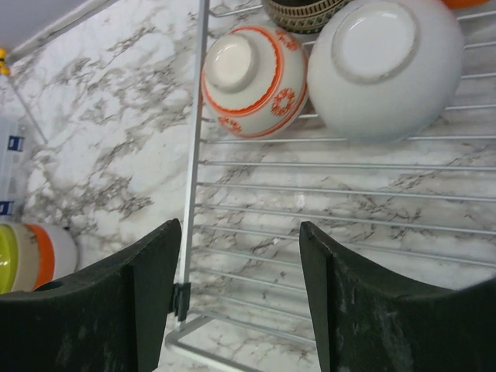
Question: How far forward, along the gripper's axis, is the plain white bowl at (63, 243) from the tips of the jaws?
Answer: 0.152 m

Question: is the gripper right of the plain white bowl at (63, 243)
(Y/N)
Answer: Y

